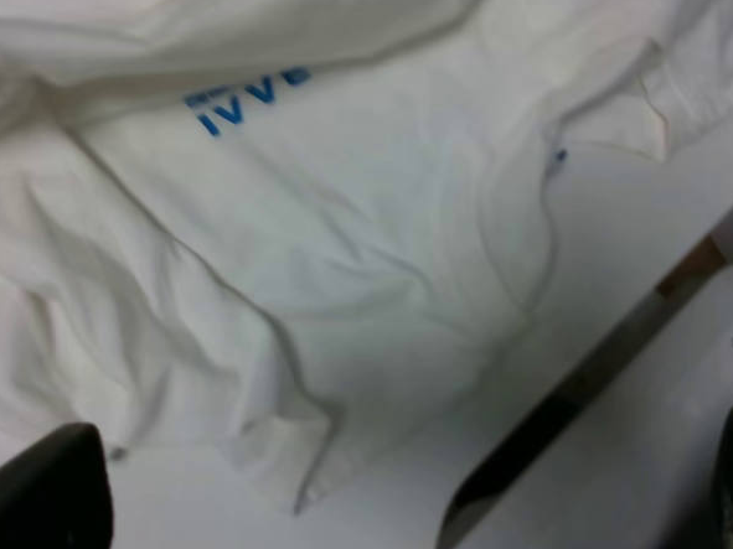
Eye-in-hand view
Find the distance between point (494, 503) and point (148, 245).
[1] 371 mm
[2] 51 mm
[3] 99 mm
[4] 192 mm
[4] 192 mm
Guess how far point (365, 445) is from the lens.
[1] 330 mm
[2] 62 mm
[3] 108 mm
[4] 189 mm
[1] 330 mm
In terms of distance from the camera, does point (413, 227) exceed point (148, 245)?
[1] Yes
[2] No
[1] Yes
